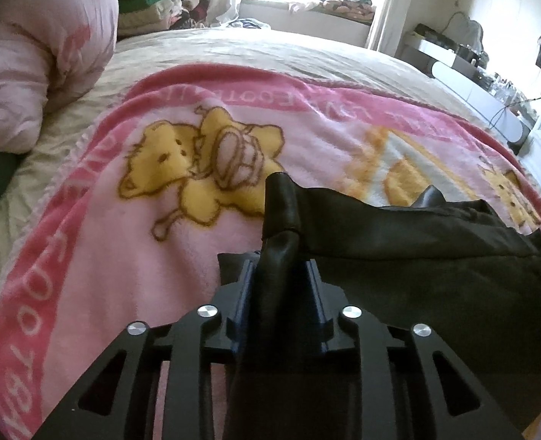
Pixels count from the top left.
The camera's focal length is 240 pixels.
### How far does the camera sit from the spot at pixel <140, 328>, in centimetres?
I'd say 6.5 centimetres.

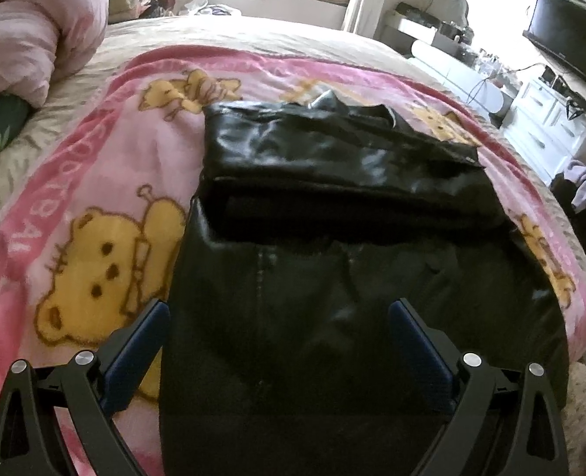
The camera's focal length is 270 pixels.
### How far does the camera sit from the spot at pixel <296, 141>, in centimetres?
I'd say 28.5 centimetres.

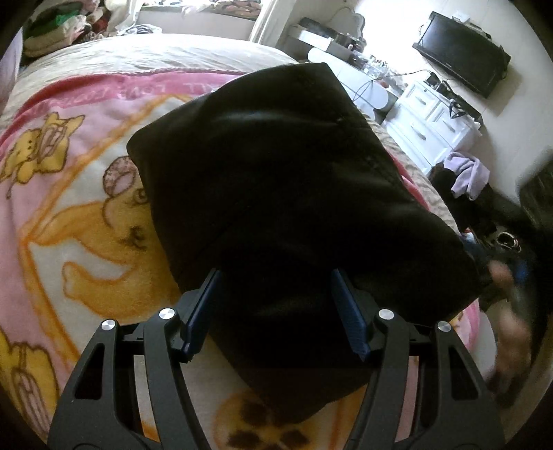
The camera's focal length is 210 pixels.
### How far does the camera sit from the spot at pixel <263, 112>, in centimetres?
I'd say 13.4 centimetres.

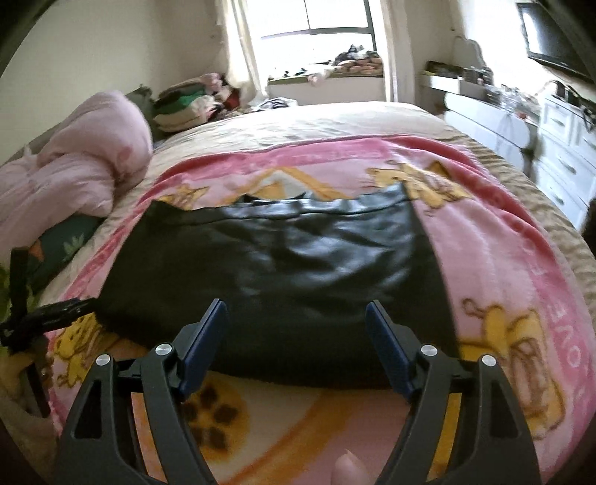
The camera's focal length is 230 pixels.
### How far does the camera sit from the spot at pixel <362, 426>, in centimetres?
I'd say 14.1 centimetres.

